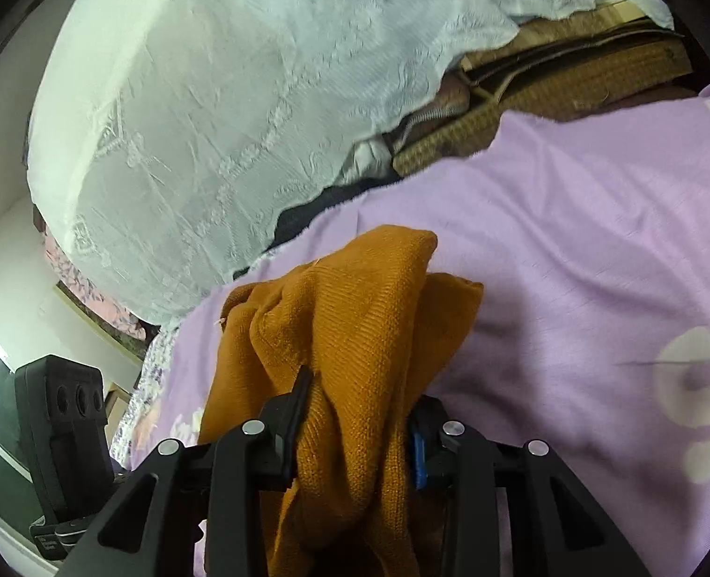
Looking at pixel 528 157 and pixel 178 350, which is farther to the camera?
pixel 178 350

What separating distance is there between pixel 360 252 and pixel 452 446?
8.2 centimetres

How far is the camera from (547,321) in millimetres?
132

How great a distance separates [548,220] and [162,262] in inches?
34.91

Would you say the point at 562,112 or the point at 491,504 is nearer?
the point at 491,504

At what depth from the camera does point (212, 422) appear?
127mm

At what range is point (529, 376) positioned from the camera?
0.407 ft

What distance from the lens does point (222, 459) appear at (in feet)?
0.20

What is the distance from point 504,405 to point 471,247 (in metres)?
0.11

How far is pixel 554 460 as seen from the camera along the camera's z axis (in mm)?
55

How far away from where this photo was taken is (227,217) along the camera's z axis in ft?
1.98

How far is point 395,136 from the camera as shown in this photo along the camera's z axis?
1.413 feet

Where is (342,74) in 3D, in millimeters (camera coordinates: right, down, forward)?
(-19, -329, 353)

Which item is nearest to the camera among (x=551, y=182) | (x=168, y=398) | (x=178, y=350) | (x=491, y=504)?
(x=491, y=504)

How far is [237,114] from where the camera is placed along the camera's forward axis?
43.8 cm

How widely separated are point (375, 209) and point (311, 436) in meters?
0.27

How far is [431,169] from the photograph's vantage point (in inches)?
11.16

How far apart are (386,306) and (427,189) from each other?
0.20 metres

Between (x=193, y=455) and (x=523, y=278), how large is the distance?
0.18 meters

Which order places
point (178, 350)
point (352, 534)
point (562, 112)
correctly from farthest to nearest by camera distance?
point (178, 350)
point (562, 112)
point (352, 534)

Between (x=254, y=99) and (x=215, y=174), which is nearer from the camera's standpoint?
(x=254, y=99)

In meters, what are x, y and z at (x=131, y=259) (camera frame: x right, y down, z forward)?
(-0.706, -0.101, 0.709)

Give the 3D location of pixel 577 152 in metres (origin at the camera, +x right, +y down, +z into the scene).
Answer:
(0.161, -0.101, 0.146)
